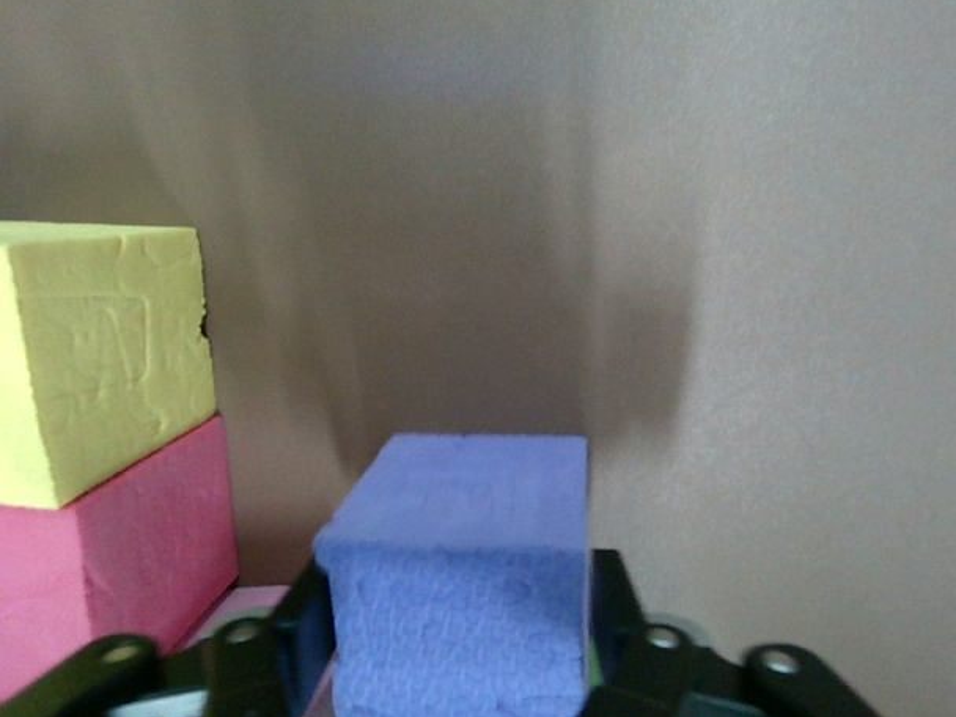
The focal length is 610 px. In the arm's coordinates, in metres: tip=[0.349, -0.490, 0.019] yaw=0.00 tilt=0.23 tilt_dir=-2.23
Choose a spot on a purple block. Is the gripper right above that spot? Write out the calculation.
Purple block: pixel (458, 610)
Going straight down, the gripper lands at: (469, 595)
Gap right in the picture: about 0.005 m
Gap up in the picture: about 0.021 m (measured parallel to the ground, though from here the point appears below the landing spot)
Picture right, in the arm's axes = (cos(yaw), sin(yaw)) = (cos(0.00), sin(0.00)) = (1.000, 0.000)
Picture up, in the arm's axes = (-sin(yaw), cos(yaw)) = (0.000, 1.000)
Move = gap right * picture right + gap up * picture up = 0.005 * (1.000, 0.000) + 0.021 * (0.000, 1.000) = (0.005, 0.021) m
Target = tip + move = (0.349, -0.490) + (0.005, 0.021) = (0.354, -0.469) m
Length of the move = sqrt(0.005^2 + 0.021^2) = 0.022 m
Lined up (within 0.02 m)? 0.022 >= 0.02, so no
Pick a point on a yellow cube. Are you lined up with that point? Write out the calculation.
Yellow cube: pixel (102, 360)
Going straight down, the gripper lands at: (469, 595)
Gap right in the picture: about -0.085 m
Gap up in the picture: about 0.067 m
Picture right, in the arm's axes = (cos(yaw), sin(yaw)) = (cos(0.00), sin(0.00)) = (1.000, 0.000)
Picture up, in the arm's axes = (-sin(yaw), cos(yaw)) = (0.000, 1.000)
Move = gap right * picture right + gap up * picture up = -0.085 * (1.000, 0.000) + 0.067 * (0.000, 1.000) = (-0.085, 0.067) m
Target = tip + move = (0.349, -0.490) + (-0.085, 0.067) = (0.264, -0.423) m
Length of the move = sqrt((-0.085)^2 + 0.067^2) = 0.108 m
Lined up (within 0.02 m)? 0.108 >= 0.02, so no
